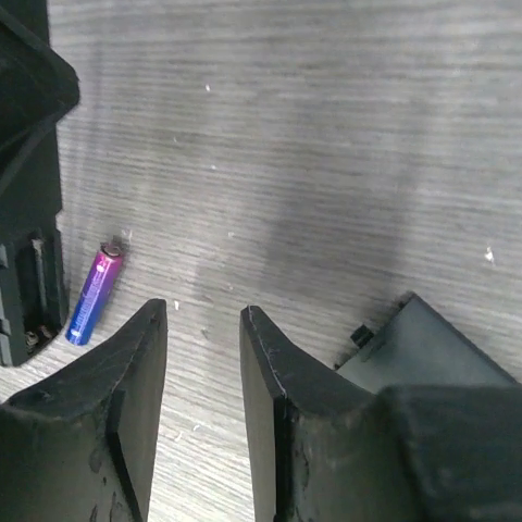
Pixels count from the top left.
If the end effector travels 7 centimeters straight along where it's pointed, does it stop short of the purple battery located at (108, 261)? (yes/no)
no
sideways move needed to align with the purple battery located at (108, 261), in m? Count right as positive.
-0.037
